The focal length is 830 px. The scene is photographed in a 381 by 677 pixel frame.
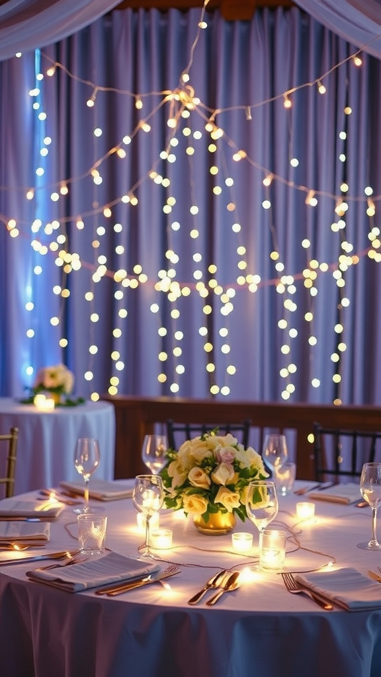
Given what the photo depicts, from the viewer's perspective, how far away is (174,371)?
18.6 feet

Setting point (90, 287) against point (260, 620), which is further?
point (90, 287)

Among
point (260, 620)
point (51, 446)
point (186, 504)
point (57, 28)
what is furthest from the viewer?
point (51, 446)

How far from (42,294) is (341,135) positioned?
2267 millimetres

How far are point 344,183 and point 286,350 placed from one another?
116 centimetres

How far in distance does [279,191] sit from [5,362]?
219cm

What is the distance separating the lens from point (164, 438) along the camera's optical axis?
2418 mm

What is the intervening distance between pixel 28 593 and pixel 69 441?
247 cm

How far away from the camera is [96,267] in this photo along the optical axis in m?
5.64

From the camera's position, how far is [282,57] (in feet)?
17.8

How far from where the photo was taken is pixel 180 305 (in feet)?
18.4

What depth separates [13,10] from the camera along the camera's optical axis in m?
2.71

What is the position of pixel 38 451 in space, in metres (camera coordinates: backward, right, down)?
(-4.01, -0.73, 0.54)

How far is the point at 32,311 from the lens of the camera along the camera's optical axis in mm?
5727

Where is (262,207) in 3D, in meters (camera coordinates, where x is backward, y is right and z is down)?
(-5.53, 0.48, -0.87)

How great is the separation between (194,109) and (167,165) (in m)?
0.41

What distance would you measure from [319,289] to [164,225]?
114 cm

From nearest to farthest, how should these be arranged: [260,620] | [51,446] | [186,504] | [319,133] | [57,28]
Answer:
[260,620] < [186,504] < [57,28] < [51,446] < [319,133]

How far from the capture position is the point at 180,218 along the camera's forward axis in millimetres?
5621

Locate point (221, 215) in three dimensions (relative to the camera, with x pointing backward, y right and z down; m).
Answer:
(-5.54, 0.20, -0.82)

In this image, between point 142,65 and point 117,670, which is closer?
point 117,670

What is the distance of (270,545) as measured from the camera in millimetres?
1759

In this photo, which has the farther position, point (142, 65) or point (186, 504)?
point (142, 65)
